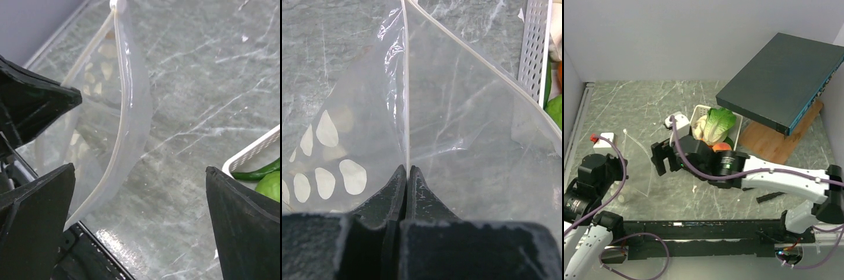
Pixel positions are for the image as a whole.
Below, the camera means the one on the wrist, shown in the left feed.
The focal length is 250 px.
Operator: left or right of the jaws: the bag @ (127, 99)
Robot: left
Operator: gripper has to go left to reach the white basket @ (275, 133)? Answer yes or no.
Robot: No.
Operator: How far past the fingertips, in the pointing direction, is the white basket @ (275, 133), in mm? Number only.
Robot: 136
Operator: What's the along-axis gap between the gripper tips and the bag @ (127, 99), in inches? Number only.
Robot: 3.5
